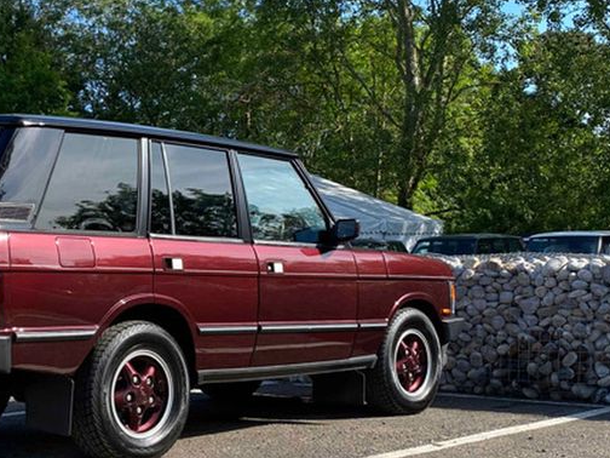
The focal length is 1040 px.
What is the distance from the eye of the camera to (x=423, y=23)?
35.8 m

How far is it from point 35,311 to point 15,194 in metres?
0.68

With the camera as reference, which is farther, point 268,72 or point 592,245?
point 268,72

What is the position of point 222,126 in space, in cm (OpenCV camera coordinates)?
(-340, -415, 4251)

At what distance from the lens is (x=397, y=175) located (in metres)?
34.7

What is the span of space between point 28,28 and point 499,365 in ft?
123

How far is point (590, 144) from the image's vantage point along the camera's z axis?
30.5 metres

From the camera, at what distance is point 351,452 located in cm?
711

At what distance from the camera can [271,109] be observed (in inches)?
1558

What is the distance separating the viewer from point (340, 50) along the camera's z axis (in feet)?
119

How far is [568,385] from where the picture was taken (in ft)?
34.6

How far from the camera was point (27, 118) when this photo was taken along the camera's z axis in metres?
6.03

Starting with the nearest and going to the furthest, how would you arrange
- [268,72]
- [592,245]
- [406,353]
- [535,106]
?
[406,353], [592,245], [535,106], [268,72]

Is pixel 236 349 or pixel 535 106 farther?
pixel 535 106

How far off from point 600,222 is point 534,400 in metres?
20.5

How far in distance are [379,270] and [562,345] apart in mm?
3040

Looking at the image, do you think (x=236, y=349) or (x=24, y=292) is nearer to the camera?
(x=24, y=292)

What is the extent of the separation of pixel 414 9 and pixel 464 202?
21.9 ft

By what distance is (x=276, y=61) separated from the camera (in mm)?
36943

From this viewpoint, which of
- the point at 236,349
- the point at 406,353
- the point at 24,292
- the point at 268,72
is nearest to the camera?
the point at 24,292

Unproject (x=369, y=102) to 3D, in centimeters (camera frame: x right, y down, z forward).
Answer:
(224, -450, 3812)

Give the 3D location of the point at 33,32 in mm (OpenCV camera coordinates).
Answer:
(-11668, -8481, 44193)

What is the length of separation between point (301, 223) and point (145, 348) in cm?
193
